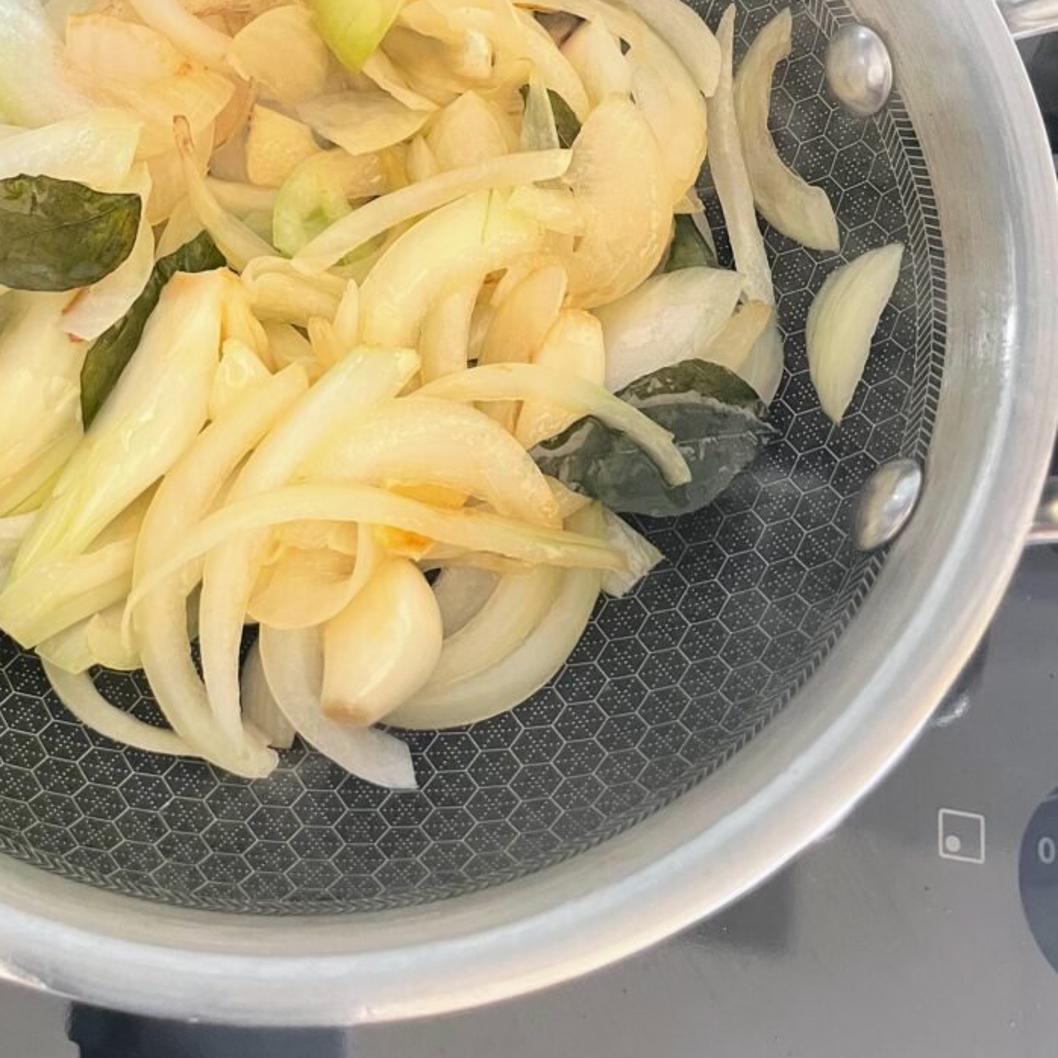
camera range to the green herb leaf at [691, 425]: 15 in.
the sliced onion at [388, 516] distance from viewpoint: 15 in.
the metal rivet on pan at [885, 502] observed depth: 15 in.
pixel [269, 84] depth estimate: 16 in.
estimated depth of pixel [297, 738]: 15 in.
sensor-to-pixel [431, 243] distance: 15 in.
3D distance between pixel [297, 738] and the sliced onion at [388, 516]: 2 in.
